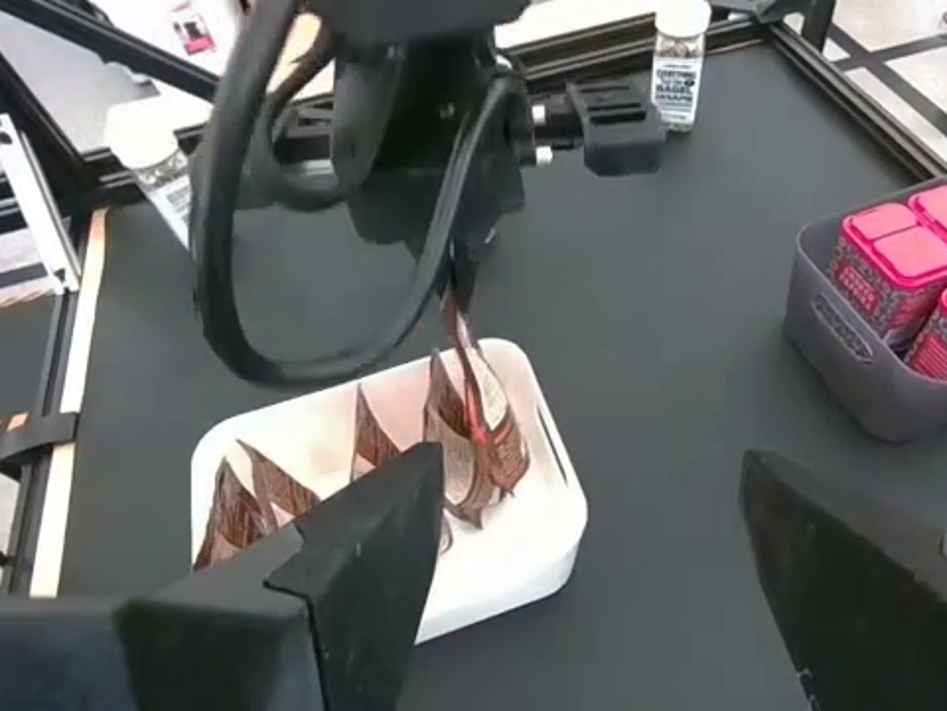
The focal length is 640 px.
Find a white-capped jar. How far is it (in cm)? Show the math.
Position in the image: (685, 28)
Endpoints: (653, 60), (702, 67)
Apparent span = sqrt((702 - 653)^2 + (67 - 60)^2) = 49 px
True span: about 4.3 cm
Distance from the camera = focal length * true span / apparent span = 640 * 4.3 / 49 = 56.2 cm
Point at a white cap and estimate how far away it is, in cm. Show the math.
Position in the image: (143, 141)
Endpoints: (109, 147), (164, 120)
Apparent span = sqrt((164 - 109)^2 + (147 - 120)^2) = 61 px
True span: about 4.6 cm
Distance from the camera = focal length * true span / apparent span = 640 * 4.6 / 61 = 48.3 cm
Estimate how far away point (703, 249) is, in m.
0.524
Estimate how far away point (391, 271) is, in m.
0.537
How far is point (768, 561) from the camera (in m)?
0.095
